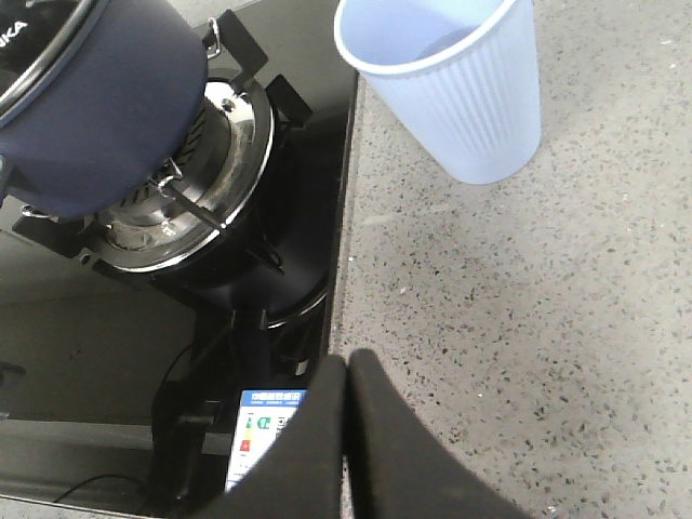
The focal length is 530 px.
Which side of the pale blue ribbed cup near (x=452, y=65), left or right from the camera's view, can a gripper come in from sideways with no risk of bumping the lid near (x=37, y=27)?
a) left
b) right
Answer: b
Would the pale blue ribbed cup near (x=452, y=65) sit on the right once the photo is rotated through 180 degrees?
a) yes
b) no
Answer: b
